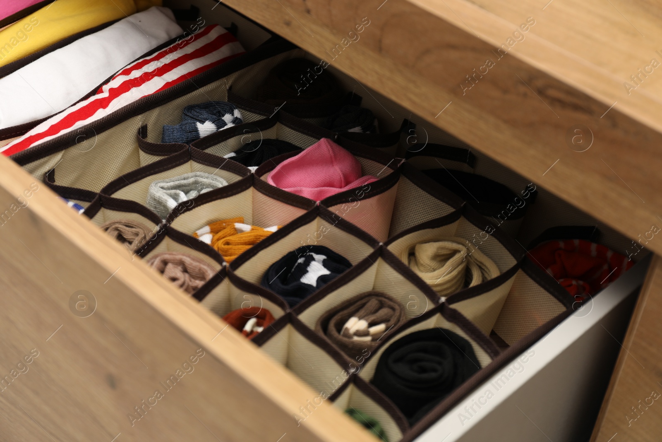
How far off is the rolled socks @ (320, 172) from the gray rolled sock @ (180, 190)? Roughly 11.0 cm
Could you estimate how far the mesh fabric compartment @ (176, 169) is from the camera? Roughly 73.2 cm
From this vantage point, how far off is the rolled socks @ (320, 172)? Roughly 74.3 cm
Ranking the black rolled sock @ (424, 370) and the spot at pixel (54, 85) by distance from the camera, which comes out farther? The spot at pixel (54, 85)
